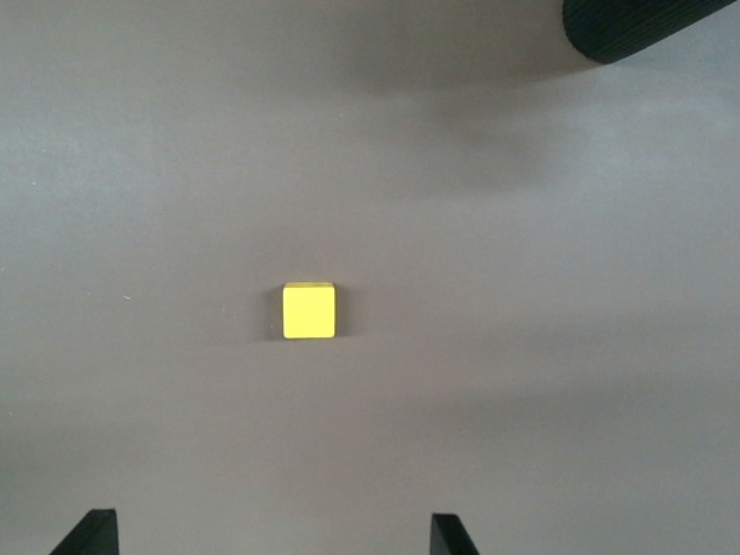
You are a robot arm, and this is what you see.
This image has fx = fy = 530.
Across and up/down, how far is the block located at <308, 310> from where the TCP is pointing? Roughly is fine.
Move the gripper 0.01 m to the right and 0.04 m up.
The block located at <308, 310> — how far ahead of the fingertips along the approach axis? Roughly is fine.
About 0.36 m along the axis.
